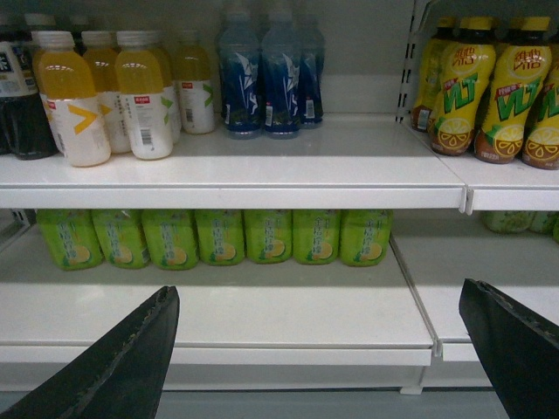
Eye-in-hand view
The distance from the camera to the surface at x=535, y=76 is 49.0 cm.
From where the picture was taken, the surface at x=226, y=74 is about 62.5 cm away.
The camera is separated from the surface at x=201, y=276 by 71.8 cm.
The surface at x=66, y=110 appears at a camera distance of 49.2 cm.
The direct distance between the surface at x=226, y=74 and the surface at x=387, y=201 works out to 36.6 cm.
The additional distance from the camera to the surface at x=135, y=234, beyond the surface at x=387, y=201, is 20.1 cm.
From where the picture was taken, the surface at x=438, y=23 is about 64.7 cm away.
